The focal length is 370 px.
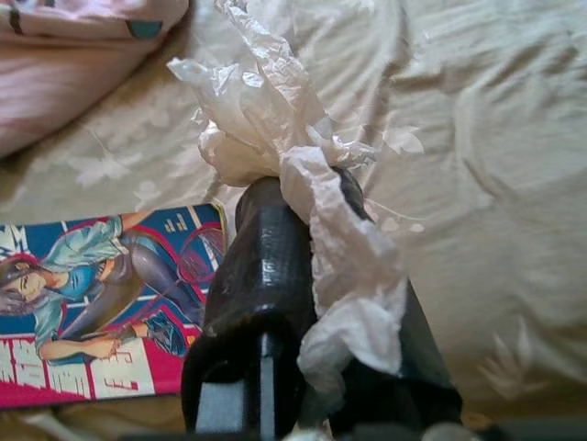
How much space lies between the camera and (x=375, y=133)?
1.166 feet

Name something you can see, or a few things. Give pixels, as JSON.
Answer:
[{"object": "crumpled white tissue", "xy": [265, 110]}]

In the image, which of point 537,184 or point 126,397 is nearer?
point 126,397

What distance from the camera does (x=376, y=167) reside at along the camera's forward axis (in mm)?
341

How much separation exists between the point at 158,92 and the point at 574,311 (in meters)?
0.434

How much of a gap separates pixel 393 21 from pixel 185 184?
0.958 feet

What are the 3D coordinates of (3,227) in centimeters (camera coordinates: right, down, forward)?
(-25.9, 0.8, 33.0)

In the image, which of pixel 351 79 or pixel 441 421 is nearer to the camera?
pixel 441 421

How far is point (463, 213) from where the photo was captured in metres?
0.316

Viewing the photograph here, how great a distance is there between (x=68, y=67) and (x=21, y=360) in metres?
0.276

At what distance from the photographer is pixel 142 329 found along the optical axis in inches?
11.27

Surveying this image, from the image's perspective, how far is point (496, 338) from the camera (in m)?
0.283

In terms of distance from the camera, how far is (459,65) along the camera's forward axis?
1.237 feet

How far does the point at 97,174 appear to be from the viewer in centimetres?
36.0

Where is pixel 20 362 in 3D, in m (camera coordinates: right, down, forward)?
(-0.209, 0.111, 0.284)

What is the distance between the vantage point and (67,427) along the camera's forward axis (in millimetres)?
271

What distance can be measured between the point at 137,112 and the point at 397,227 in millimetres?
289

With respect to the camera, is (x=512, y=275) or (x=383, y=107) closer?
(x=512, y=275)
